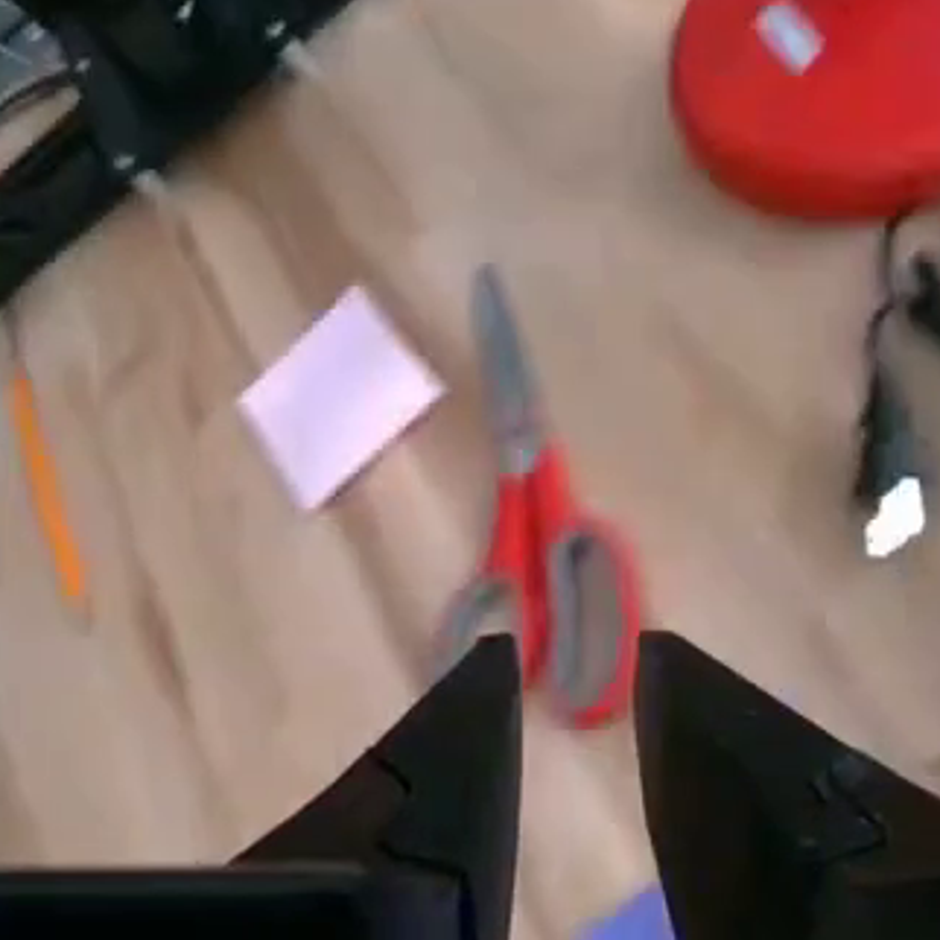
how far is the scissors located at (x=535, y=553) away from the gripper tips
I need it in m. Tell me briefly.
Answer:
Looks like 0.231 metres.
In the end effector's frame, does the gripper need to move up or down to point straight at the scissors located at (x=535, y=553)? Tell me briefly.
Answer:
Go down.
